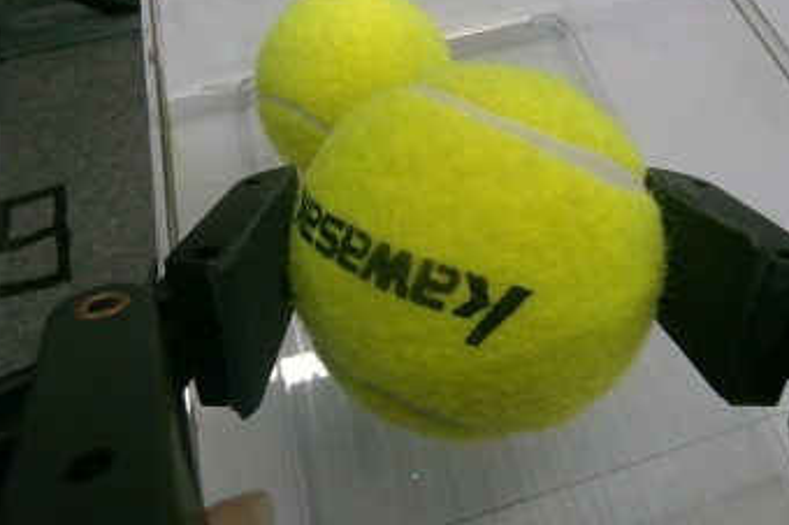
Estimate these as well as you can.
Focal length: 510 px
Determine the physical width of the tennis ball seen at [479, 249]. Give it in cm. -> 6.8 centimeters.
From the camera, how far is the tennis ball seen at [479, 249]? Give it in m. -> 0.078 meters.
